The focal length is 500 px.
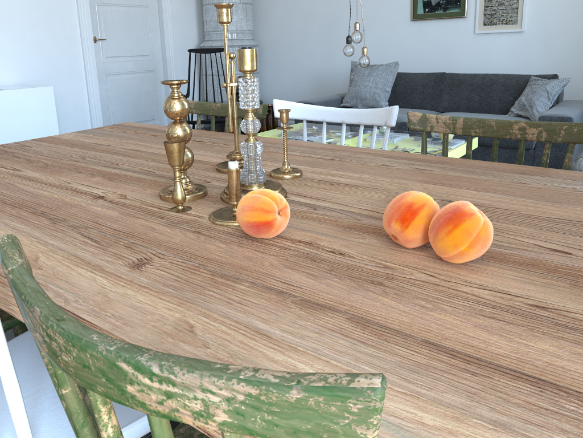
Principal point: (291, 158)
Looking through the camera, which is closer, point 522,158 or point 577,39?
point 522,158

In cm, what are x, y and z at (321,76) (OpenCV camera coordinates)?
(35, -98, 593)

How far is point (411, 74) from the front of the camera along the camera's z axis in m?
4.88

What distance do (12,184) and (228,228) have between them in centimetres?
66

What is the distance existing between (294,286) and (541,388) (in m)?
0.30

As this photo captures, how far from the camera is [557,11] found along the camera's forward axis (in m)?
4.35

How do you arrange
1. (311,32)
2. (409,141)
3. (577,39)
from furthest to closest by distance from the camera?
(409,141), (311,32), (577,39)

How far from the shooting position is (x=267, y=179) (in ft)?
3.91

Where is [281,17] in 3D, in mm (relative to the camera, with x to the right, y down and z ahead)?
(-121, -1715, 6102)

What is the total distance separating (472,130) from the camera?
4.47 feet

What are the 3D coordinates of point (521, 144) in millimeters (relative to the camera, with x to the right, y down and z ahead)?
(596, -38, 1298)

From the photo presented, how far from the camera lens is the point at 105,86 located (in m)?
5.37

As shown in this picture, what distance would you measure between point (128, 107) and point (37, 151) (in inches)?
165

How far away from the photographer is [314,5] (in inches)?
228

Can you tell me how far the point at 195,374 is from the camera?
331 mm

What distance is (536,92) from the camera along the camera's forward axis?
3943 mm

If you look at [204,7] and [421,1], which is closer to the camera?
[421,1]

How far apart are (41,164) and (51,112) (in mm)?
3215

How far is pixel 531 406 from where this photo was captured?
43 centimetres

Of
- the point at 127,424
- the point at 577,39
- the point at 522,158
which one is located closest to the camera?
the point at 127,424

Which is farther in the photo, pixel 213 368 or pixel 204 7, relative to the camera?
pixel 204 7

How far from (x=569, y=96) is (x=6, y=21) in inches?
198

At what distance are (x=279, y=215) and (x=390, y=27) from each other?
190 inches
